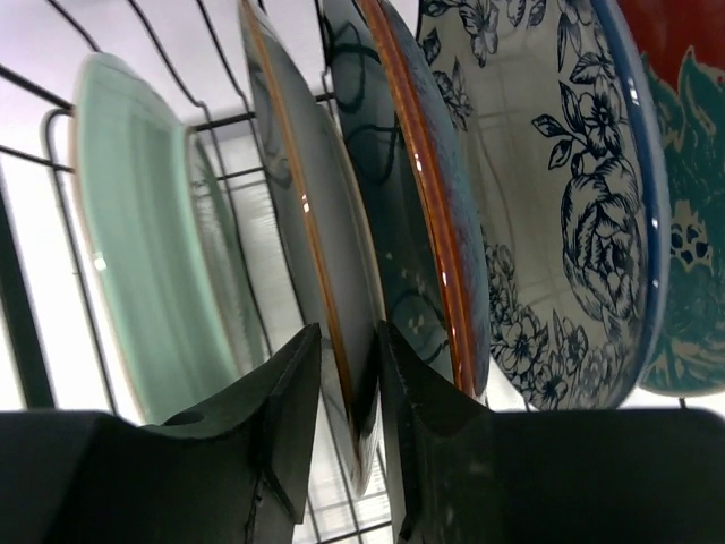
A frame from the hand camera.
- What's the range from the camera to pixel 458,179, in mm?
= 109
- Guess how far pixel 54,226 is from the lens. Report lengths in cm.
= 29.7
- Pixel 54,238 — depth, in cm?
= 29.7
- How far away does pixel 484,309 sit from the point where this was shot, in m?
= 0.121
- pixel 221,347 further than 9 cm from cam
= yes
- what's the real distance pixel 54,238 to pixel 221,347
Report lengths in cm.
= 22.5
